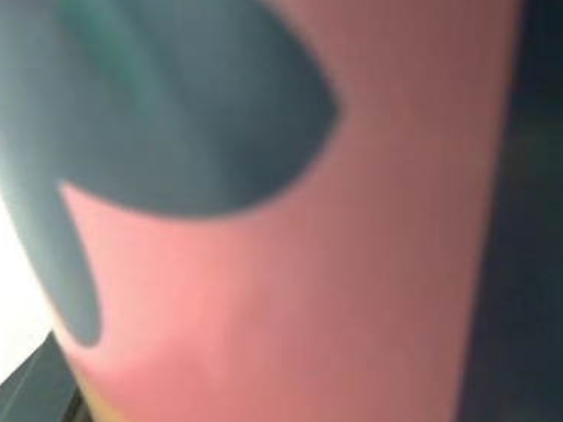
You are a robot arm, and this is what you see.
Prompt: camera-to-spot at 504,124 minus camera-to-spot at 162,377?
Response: -20 mm.

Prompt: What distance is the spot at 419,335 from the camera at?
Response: 57 mm.

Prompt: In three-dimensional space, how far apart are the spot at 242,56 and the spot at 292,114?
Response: 6 mm.

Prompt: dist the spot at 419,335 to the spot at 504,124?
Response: 21 mm.

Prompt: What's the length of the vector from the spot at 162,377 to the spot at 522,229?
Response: 43 mm.

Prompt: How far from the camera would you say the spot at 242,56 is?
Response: 50 mm.

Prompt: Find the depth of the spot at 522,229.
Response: 51 mm.

